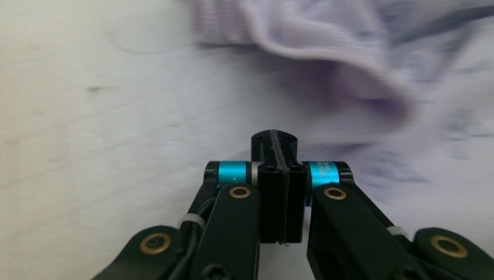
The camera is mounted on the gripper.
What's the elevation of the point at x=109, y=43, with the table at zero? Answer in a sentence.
The point at x=109, y=43 is 0 mm above the table.
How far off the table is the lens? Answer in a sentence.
The camera is 107 mm above the table.
